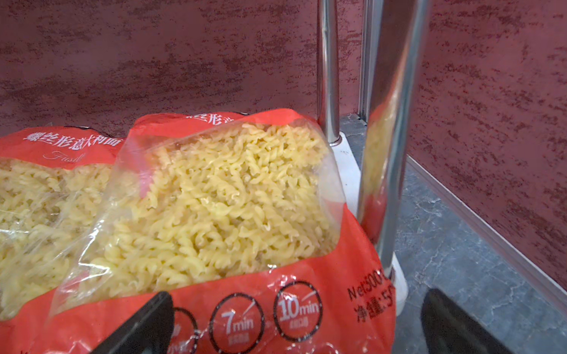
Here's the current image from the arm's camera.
[request] From the camera, how far is the spot at pixel (224, 298)?
[reply] Around 113 millimetres.
[request] From the camera, how far is the spot at pixel (473, 176)?
[reply] Around 321 millimetres.
[request] From the camera, how far is the spot at pixel (552, 272)?
[reply] Around 255 millimetres.
[request] From the camera, how far is the spot at pixel (136, 36)?
[reply] Around 370 millimetres.
[request] From the camera, how far is the spot at pixel (472, 243)?
[reply] Around 243 millimetres.
[request] From the camera, how far is the spot at pixel (484, 174)?
[reply] Around 304 millimetres.
